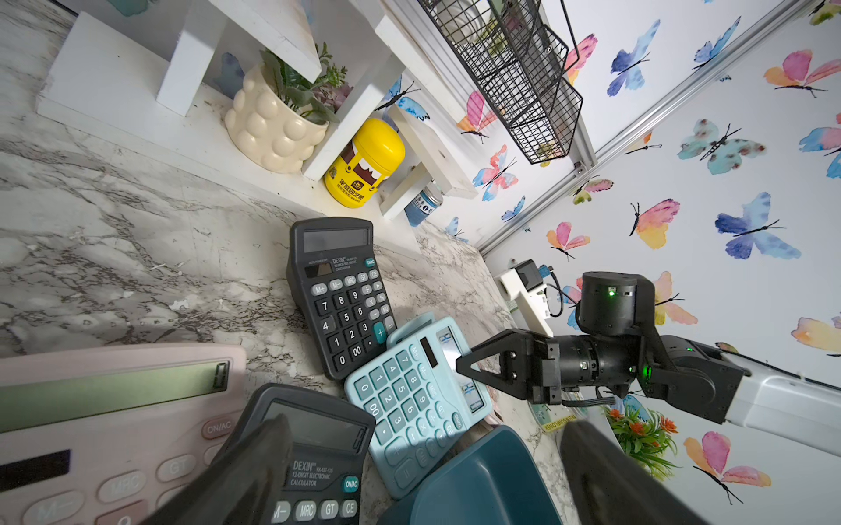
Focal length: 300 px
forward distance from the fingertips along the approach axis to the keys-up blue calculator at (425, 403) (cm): 15.0
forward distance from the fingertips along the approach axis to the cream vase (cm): 30.5
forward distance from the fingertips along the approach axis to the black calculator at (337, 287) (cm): 19.9
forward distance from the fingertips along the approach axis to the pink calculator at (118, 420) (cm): 4.2
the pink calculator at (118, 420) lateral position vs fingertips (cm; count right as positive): -16.0
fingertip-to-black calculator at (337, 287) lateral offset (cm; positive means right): -8.9
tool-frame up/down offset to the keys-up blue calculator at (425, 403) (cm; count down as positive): 16.6
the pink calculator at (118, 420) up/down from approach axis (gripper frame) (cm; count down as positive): 4.8
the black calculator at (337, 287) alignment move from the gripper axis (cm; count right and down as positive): (-8.9, 6.5)
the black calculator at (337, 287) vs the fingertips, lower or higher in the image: higher
